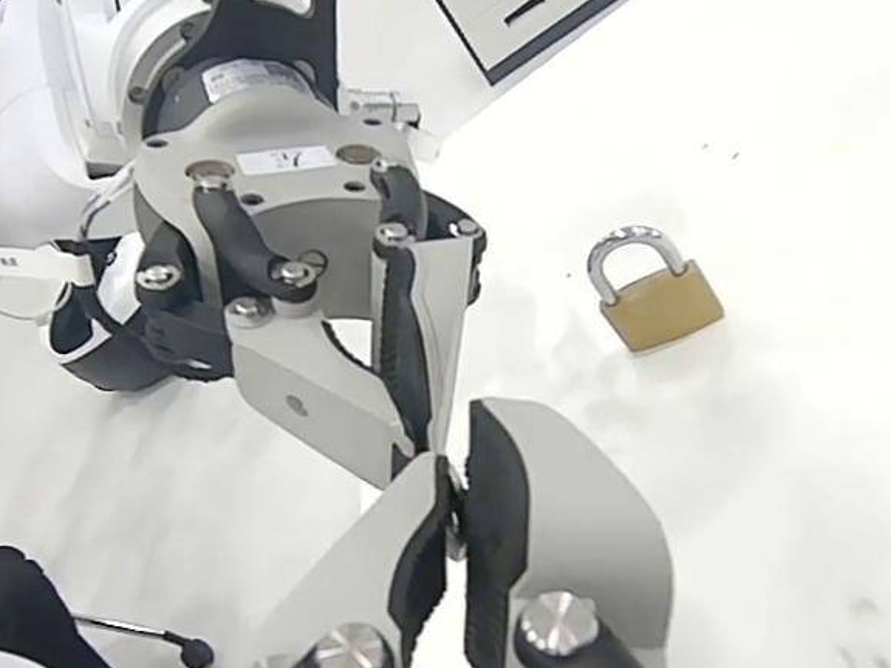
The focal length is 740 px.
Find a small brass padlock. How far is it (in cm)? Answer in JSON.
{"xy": [672, 303], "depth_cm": 31.6}
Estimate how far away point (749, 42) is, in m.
0.406
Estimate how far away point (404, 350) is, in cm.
15.3
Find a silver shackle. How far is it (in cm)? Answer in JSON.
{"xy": [658, 241], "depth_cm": 29.9}
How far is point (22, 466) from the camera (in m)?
2.748
